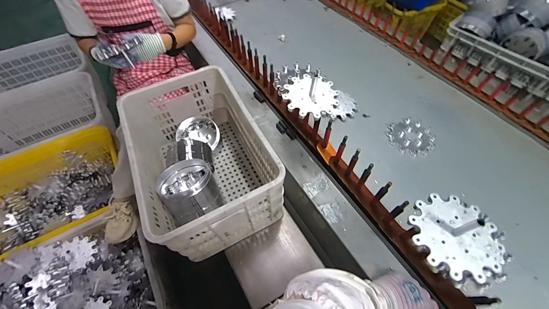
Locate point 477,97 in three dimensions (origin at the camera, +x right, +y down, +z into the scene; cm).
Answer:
(71.0, -19.9, 83.6)

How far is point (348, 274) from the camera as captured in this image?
469 mm

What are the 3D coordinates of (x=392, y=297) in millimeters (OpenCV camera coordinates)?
(246, 298, 497)

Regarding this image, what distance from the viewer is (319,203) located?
67.0 cm

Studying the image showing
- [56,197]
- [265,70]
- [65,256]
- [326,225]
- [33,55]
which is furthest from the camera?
[33,55]

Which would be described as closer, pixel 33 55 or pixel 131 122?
pixel 131 122

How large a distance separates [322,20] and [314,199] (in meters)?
1.003

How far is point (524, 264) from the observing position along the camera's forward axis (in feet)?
1.873

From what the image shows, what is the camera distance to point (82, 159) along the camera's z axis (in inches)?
55.98

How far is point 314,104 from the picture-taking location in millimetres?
616

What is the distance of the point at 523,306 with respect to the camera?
1.738 ft

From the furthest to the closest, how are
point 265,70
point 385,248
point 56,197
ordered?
point 56,197 > point 265,70 > point 385,248

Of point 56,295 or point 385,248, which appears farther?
point 56,295

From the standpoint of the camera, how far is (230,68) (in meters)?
1.017

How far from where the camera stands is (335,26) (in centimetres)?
118.9

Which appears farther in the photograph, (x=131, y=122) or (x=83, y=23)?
(x=83, y=23)

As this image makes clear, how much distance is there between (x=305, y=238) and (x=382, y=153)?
370mm

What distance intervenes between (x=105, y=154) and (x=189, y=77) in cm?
109.2

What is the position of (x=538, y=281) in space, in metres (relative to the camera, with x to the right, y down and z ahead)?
(0.612, 0.294, 0.554)

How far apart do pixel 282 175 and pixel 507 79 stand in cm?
117.1

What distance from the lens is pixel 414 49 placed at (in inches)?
40.03

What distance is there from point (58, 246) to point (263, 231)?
3.125 ft

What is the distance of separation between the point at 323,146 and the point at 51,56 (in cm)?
257.8
